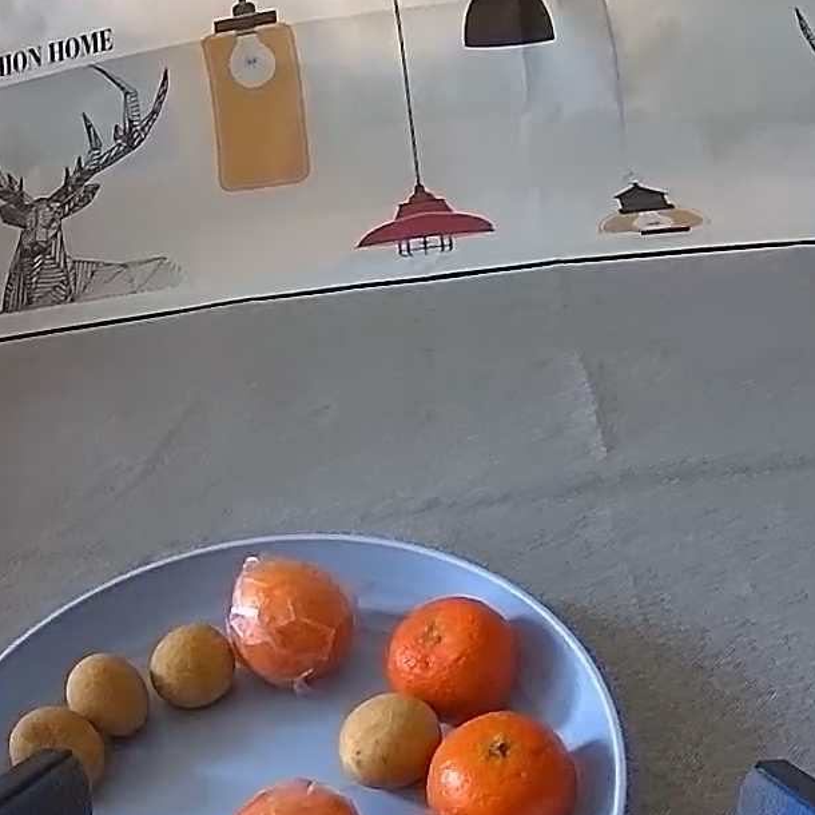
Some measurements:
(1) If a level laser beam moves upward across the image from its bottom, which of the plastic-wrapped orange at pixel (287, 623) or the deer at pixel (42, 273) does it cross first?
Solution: The plastic-wrapped orange
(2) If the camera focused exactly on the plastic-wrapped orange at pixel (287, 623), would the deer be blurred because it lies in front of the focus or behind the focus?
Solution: Behind the focus
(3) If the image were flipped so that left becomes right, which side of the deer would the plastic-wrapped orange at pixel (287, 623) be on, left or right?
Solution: Left
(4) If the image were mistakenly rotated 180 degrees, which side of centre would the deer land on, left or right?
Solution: Right
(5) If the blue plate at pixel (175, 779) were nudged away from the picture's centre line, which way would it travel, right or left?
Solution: Left
